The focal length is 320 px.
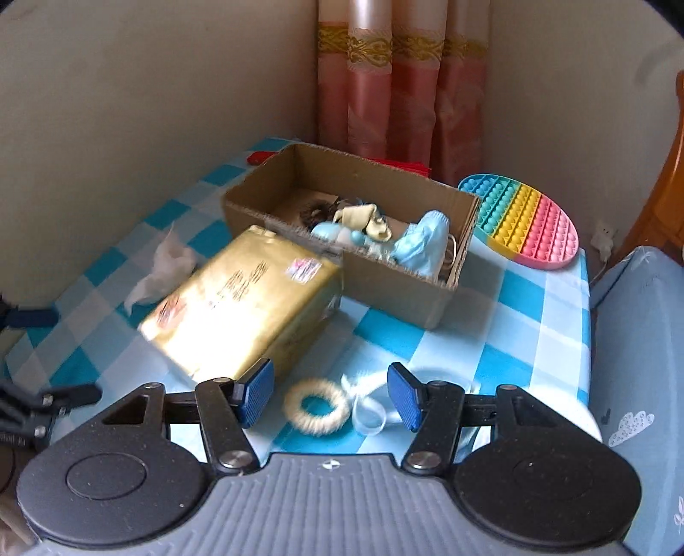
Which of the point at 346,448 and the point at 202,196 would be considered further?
the point at 202,196

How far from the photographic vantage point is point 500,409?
2.90 inches

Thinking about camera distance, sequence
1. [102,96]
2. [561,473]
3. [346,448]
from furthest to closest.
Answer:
[102,96]
[346,448]
[561,473]

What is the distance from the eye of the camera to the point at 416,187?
317mm

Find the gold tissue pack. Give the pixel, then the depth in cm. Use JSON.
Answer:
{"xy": [243, 308], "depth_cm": 21.0}

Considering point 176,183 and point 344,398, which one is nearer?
point 344,398

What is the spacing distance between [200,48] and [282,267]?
358 mm

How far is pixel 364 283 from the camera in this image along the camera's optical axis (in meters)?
0.265

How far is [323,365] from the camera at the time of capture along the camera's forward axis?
25.1cm

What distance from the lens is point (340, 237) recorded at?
27.9 centimetres

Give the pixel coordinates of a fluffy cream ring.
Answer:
(316, 409)

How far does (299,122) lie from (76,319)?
21.41 inches

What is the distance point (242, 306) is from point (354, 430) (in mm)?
120

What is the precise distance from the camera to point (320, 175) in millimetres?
368

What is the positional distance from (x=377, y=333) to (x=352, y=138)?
1.362ft

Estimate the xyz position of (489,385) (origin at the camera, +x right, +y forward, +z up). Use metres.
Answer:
(0.132, 0.237, -0.078)

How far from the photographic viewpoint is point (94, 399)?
165 millimetres

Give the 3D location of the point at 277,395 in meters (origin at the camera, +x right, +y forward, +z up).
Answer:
(-0.042, 0.232, -0.078)

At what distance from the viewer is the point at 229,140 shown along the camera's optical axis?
45.7 cm

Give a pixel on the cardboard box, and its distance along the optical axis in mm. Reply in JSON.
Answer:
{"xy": [355, 252], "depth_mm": 241}
